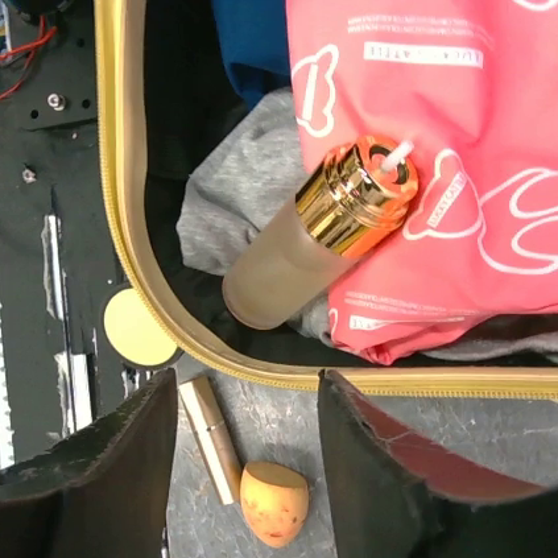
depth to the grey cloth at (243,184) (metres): 0.23
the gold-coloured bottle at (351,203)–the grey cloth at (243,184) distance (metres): 0.08
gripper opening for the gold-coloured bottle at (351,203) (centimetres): 3
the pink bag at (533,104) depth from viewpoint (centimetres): 18
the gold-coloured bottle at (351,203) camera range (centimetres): 17
